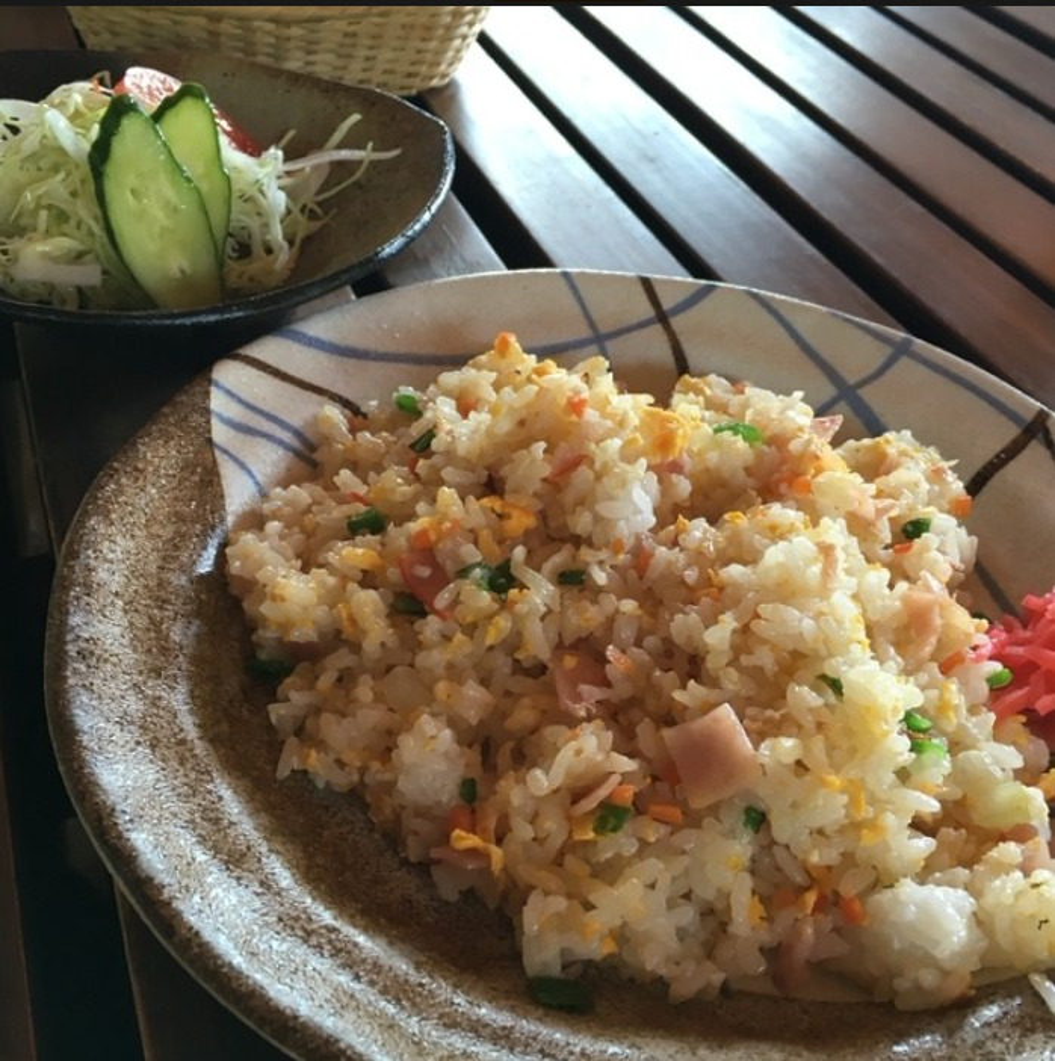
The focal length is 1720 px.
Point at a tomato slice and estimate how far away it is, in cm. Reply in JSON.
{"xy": [168, 85], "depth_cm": 56.4}
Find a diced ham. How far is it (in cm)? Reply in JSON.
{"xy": [712, 756], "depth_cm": 39.2}
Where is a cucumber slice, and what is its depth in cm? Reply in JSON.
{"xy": [153, 210], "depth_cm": 50.4}
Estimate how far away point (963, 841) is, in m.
0.404
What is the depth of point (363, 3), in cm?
61.2
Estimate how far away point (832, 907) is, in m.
0.392
